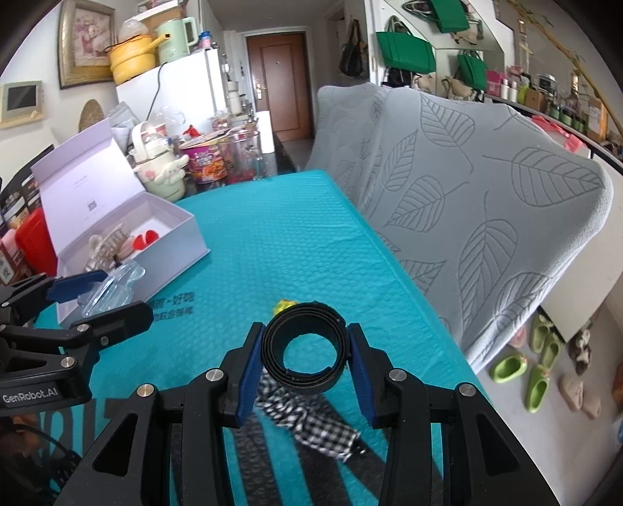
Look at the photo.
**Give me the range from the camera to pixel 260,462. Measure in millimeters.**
Approx. 123 mm

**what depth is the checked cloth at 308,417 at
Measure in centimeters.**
Approx. 12.9 cm

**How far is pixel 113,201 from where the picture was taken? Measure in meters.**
Approx. 0.331 m

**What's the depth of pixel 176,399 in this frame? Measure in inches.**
Approx. 2.5 in

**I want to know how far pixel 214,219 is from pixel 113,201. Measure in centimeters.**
Approx. 22.5 cm

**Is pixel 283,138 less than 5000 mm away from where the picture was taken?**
Yep

